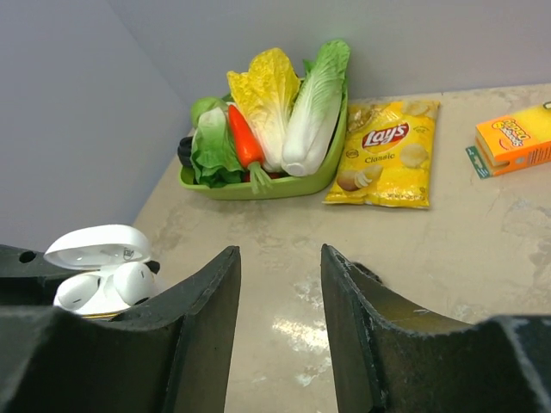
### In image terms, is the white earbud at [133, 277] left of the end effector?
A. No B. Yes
B. Yes

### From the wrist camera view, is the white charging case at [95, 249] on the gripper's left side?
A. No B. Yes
B. Yes

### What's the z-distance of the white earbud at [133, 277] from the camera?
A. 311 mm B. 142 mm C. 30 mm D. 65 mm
B. 142 mm

